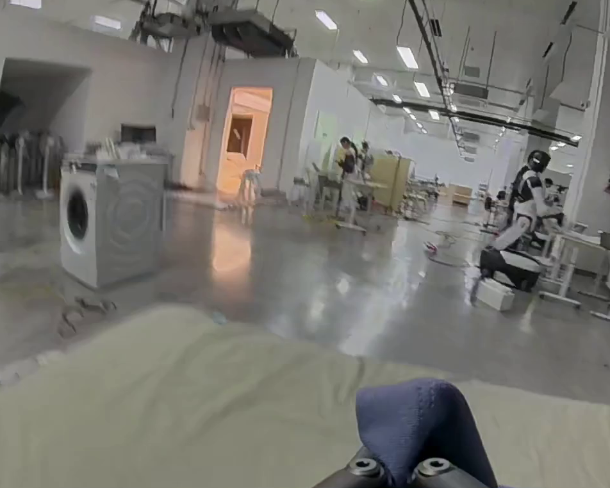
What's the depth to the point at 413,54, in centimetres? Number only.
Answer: 677.5
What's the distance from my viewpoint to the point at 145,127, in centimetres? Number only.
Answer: 692.7
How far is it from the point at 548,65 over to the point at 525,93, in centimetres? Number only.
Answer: 83.0
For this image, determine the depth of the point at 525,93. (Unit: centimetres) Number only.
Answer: 632.7
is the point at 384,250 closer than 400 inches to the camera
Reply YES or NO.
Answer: YES
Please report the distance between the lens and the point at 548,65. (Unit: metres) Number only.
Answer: 5.868
